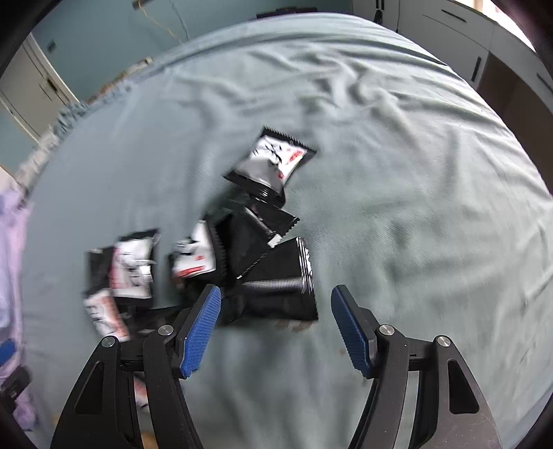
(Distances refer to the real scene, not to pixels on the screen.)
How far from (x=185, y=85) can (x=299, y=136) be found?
321 millimetres

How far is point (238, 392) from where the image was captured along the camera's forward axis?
0.122m

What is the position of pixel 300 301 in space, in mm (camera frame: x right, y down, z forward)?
(16, 40, 124)

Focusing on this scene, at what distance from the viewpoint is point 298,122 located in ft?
0.668

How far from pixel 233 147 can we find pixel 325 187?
0.109 m

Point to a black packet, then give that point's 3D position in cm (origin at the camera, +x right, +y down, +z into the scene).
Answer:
(277, 294), at (0.1, 3.6, 12.6)

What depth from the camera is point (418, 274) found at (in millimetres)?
125

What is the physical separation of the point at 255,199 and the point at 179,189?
0.102m

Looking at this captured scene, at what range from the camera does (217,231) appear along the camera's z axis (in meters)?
0.144

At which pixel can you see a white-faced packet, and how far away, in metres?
[273,159], 0.161 metres

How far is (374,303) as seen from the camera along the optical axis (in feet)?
0.418

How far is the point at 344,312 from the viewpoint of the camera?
9.1 centimetres

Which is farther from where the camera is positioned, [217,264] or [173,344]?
[217,264]

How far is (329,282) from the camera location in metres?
0.140

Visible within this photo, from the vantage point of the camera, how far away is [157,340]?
0.067m

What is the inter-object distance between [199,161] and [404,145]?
21.2 cm

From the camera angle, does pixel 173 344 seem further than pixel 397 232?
No

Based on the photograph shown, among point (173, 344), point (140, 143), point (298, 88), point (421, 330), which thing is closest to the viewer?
point (173, 344)

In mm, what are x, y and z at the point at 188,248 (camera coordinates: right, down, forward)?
(-60, 9, 140)
